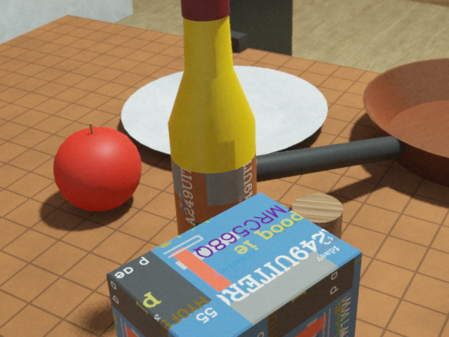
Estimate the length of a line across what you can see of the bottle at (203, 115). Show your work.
True size ≈ 5.5 cm
Edges: (169, 118), (251, 111)
Size in the image = √((251 − 169)² + (118 − 111)²) = 82 px
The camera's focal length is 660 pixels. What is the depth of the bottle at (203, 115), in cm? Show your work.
Depth = focal length × true size ÷ size in the image = 660 × 5.5 ÷ 82 = 44.3 cm
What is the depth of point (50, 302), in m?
0.507
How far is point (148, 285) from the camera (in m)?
0.282
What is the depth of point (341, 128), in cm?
72.3
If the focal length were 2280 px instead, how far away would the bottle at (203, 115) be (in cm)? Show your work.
Depth = focal length × true size ÷ size in the image = 2280 × 5.5 ÷ 82 = 152.9 cm
